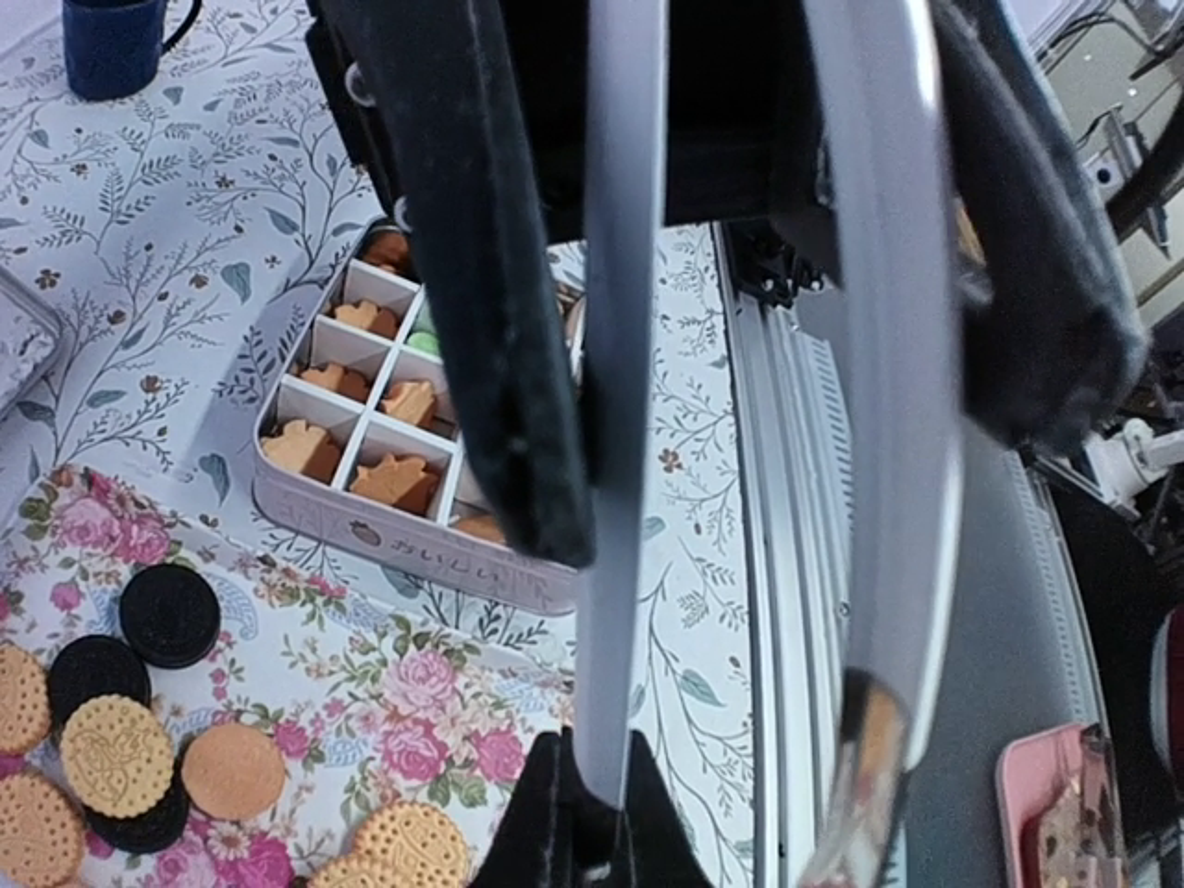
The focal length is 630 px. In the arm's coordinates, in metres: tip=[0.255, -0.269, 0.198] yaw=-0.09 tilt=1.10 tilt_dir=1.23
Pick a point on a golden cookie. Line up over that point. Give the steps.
Golden cookie: at (117, 750)
Spot straight below the gripper: (394, 780)
Gap right in the picture ≈ -0.116 m
Gap up in the picture ≈ -0.012 m (measured parallel to the ground, though from here the point appears above the landing spot)
Picture right, in the arm's axes = (cos(yaw), sin(yaw)) = (cos(-0.09), sin(-0.09)) = (0.996, -0.090)
Picture up, in the arm's axes = (-sin(yaw), cos(yaw)) = (0.090, 0.996)
Move = gap right * picture right + gap up * picture up = -0.116 * (0.996, -0.090) + (-0.012) * (0.090, 0.996) = (-0.117, -0.002) m
Target = tip + move = (0.255, -0.269) + (-0.117, -0.002) = (0.138, -0.271) m
Distance to move = sqrt((-0.117)^2 + (-0.002)^2) = 0.117 m
Lined up before the move (within 0.02 m)? 0.117 >= 0.02, so no
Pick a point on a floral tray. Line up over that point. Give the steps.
Floral tray: at (383, 707)
Spot straight below the gripper: (394, 780)
Gap right in the picture ≈ -0.007 m
Gap up in the picture ≈ 0.033 m
Picture right, in the arm's axes = (cos(yaw), sin(yaw)) = (cos(-0.09), sin(-0.09)) = (0.996, -0.090)
Picture up, in the arm's axes = (-sin(yaw), cos(yaw)) = (0.090, 0.996)
Move = gap right * picture right + gap up * picture up = -0.007 * (0.996, -0.090) + 0.033 * (0.090, 0.996) = (-0.004, 0.033) m
Target = tip + move = (0.255, -0.269) + (-0.004, 0.033) = (0.251, -0.236) m
Distance to move = sqrt((-0.004)^2 + 0.033^2) = 0.033 m
Lined up before the move (within 0.02 m)? 0.033 >= 0.02, so no
